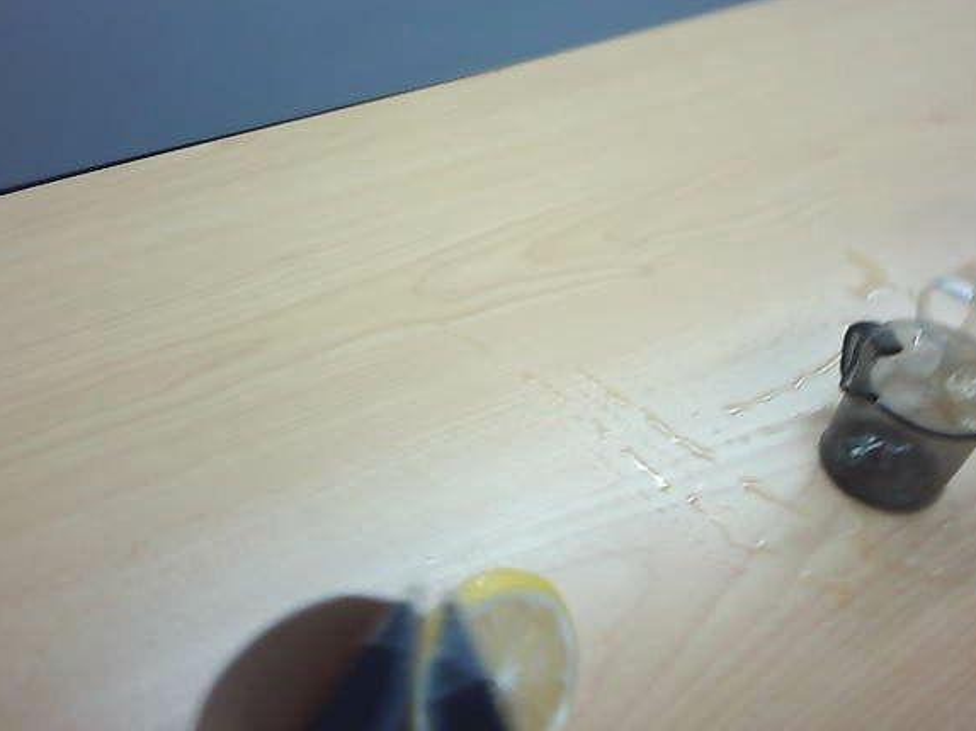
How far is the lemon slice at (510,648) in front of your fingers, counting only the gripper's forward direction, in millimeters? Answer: about 64 millimeters
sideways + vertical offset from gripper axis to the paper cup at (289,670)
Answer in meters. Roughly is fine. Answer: left by 0.05 meters and down by 0.10 meters
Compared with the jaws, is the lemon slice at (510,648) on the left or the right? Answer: right
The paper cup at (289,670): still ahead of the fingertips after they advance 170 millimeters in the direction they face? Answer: no
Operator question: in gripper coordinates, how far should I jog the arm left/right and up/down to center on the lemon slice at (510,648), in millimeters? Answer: right by 12 millimeters and down by 84 millimeters
